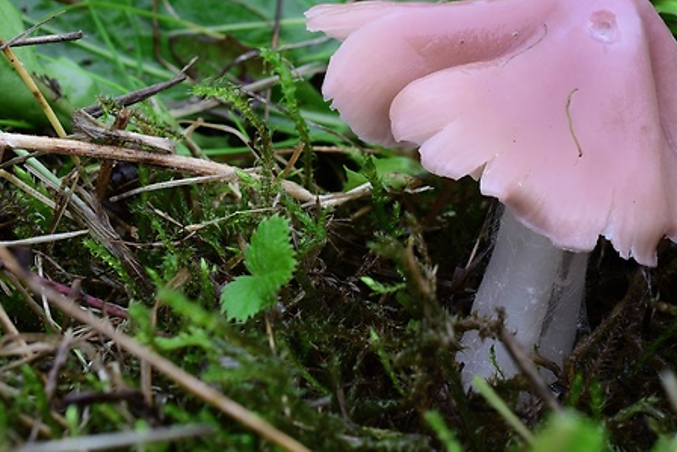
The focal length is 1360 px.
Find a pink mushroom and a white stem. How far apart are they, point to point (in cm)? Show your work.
Pink mushroom: pixel (534, 132), depth ≈ 15.1 cm
White stem: pixel (525, 301), depth ≈ 17.1 cm
Gap in the image plane ≈ 2.1 cm
Depth gap = 17.1 - 15.1 = 2.0 cm
Total distance = √(gap in the image plane² + depth gap²) = √(2.1² + 2.0²) = 2.9 cm
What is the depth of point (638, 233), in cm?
14.8
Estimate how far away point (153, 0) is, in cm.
22.5
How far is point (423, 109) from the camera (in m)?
0.15
